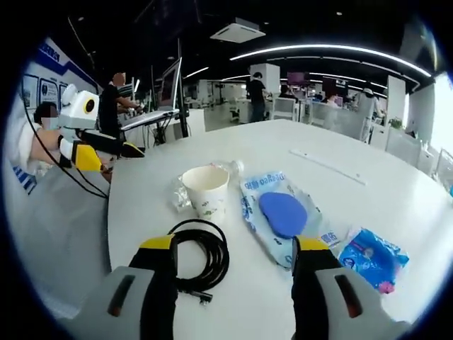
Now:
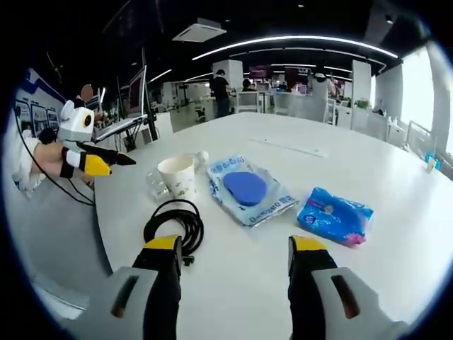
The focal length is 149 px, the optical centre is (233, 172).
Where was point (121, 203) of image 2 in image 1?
[136, 206]
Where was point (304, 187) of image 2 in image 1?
[346, 221]
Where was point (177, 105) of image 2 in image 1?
[211, 104]
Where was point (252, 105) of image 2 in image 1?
[288, 113]
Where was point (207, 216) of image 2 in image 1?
[234, 245]
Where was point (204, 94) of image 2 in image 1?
[239, 95]
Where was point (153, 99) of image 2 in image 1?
[188, 94]
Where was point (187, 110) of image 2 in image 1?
[222, 109]
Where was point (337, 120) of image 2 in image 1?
[370, 138]
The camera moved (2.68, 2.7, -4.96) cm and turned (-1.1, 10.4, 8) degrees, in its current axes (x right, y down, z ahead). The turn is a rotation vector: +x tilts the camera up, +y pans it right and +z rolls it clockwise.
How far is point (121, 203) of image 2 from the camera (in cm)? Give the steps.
In image 1: (136, 206)
Lens distortion: too large to triangulate
Depth ~ 28.2 cm
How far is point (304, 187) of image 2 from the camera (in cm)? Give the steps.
In image 1: (346, 221)
Lens distortion: too large to triangulate
Depth ~ 29.9 cm
